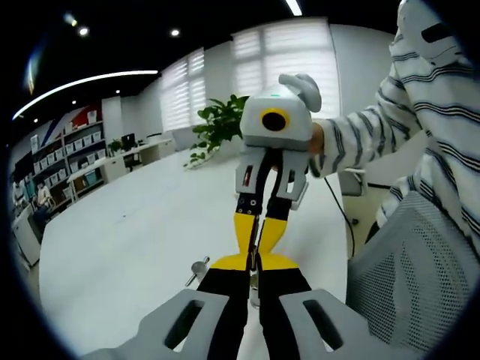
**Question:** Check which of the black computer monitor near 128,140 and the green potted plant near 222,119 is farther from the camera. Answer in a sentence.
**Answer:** That's the black computer monitor.

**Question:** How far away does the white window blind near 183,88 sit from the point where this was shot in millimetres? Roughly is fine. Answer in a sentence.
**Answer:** It's roughly 2915 mm from the lens.

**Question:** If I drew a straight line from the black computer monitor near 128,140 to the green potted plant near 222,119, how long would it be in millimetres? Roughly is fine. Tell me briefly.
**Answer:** Somewhere around 3269 mm.

